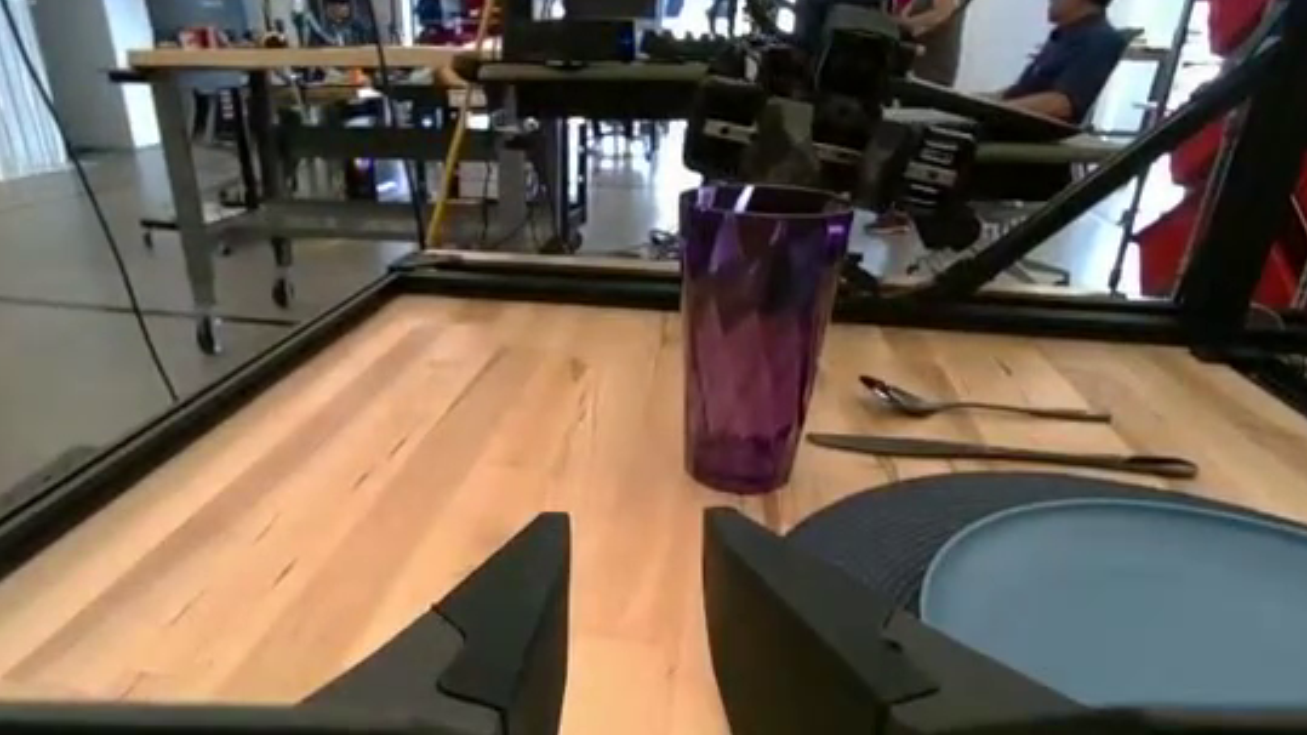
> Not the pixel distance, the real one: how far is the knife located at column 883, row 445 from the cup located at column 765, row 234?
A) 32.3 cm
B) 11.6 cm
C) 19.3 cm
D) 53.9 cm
C
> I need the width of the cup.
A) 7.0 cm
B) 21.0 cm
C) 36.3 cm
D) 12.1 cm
A
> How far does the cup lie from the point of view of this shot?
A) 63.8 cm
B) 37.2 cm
B
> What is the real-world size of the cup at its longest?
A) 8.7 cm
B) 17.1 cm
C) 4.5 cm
B
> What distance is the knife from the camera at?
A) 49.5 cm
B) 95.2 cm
A
